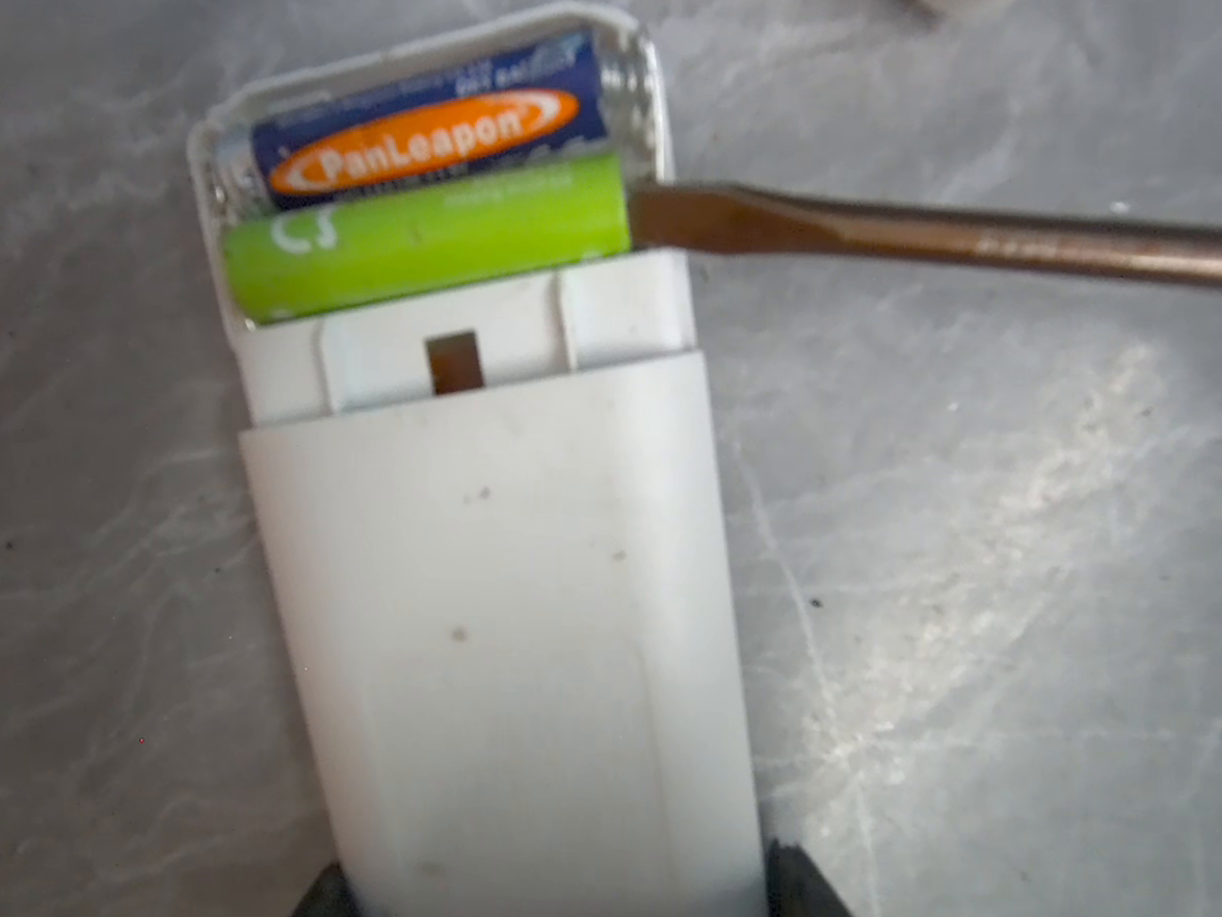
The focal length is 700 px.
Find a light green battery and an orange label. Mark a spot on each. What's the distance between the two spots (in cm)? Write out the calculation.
Light green battery: at (321, 259), depth ≈ 7.3 cm
Orange label: at (446, 133), depth ≈ 7.2 cm
Offset in the image plane ≈ 1.8 cm
Depth offset = 7.3 − 7.2 = 0.1 cm
Straight-line distance = √(offset in the image plane² + depth offset²) = √(1.8² + 0.1²) = 1.8 cm
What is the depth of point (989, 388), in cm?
8.6
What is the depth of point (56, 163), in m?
0.090
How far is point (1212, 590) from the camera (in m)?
0.089
